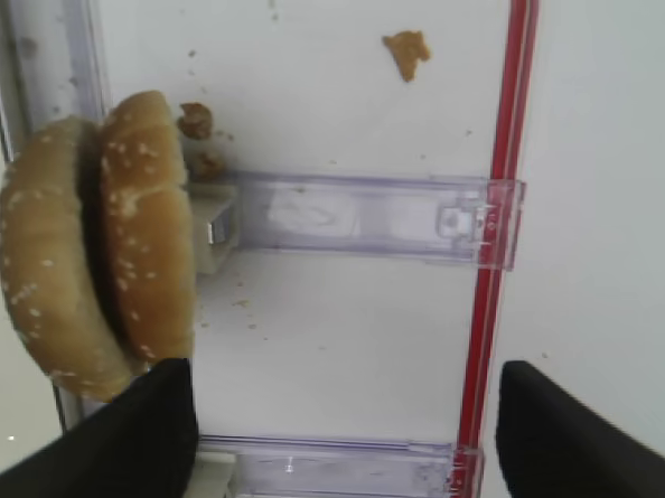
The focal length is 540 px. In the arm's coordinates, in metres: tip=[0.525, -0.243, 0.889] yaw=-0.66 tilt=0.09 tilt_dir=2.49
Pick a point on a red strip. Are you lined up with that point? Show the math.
Red strip: at (505, 137)
Spot straight below the gripper: (371, 225)
Offset right in the picture ≈ 0.052 m
Offset up in the picture ≈ 0.038 m
Picture right, in the arm's axes = (cos(yaw), sin(yaw)) = (cos(-0.66), sin(-0.66)) = (0.790, -0.613)
Picture up, in the arm's axes = (-sin(yaw), cos(yaw)) = (0.613, 0.790)
Move = offset right * picture right + offset up * picture up = 0.052 * (0.790, -0.613) + 0.038 * (0.613, 0.790) = (0.064, -0.002) m
Goal = tip + move = (0.525, -0.243) + (0.064, -0.002) = (0.589, -0.245) m
Length of the move = sqrt(0.064^2 + (-0.002)^2) = 0.064 m
Lined up (within 0.02 m)? 0.064 >= 0.02, so no
